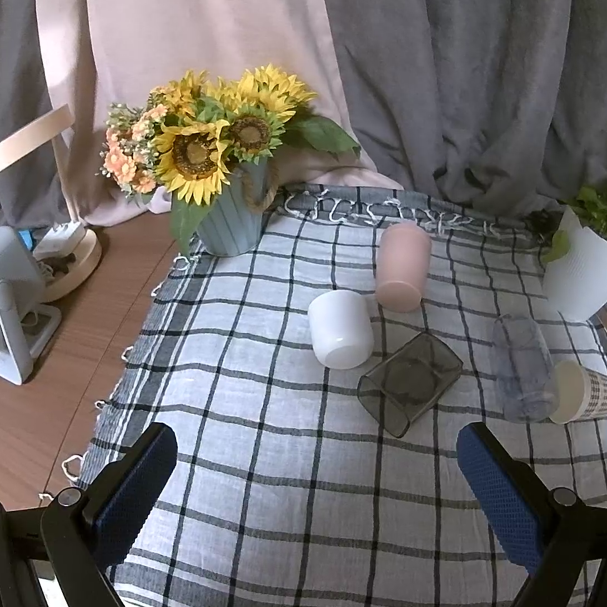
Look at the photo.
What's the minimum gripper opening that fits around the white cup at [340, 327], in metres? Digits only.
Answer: 0.063
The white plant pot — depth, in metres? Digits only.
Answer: 0.349
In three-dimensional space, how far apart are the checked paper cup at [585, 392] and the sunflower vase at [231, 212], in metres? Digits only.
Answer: 0.481
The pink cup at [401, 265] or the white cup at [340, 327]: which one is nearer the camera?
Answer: white cup
